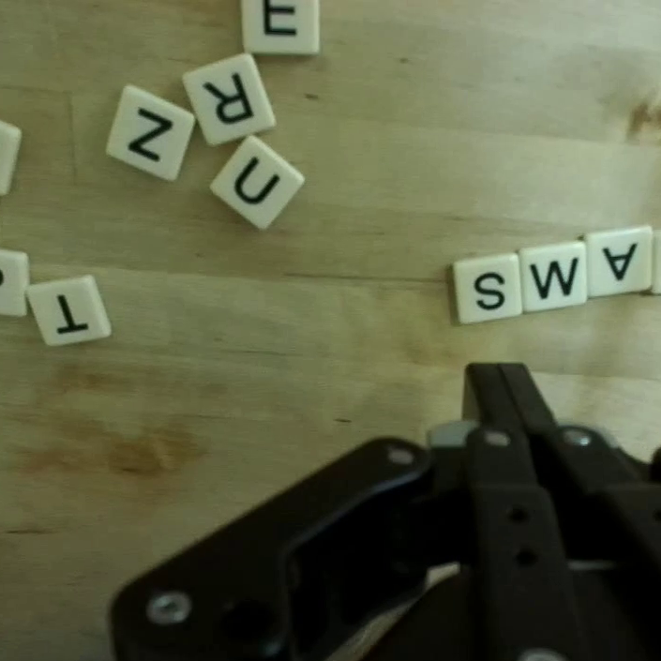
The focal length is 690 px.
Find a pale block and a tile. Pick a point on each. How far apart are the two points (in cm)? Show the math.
Pale block: pixel (152, 123), depth ≈ 17.6 cm
Tile: pixel (256, 184), depth ≈ 18.3 cm
Offset in the image plane ≈ 2.9 cm
Depth offset = 18.3 − 17.6 = 0.7 cm
Distance = √(offset in the image plane² + depth offset²) = √(2.9² + 0.7²) = 3.0 cm
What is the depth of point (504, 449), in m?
0.12
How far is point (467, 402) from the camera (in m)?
0.15
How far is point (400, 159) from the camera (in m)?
0.19
